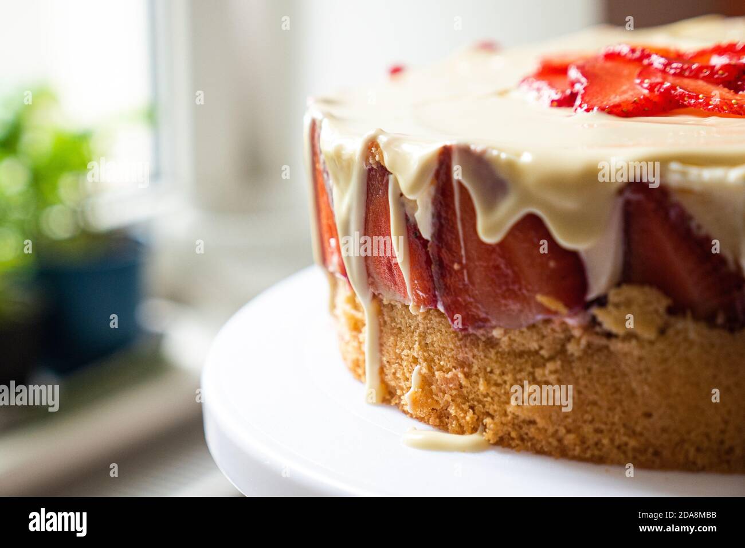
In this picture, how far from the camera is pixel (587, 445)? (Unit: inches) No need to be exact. I'd say 13 in.
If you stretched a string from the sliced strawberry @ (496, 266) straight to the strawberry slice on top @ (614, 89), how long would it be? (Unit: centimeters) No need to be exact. I get 7 cm.
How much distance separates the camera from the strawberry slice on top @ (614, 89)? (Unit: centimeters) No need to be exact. About 35 cm from the camera.
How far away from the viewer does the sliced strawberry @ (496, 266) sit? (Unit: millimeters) Depth: 315 mm.
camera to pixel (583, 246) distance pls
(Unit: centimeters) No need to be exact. Roughly 30 cm.
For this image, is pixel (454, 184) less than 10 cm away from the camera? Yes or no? No
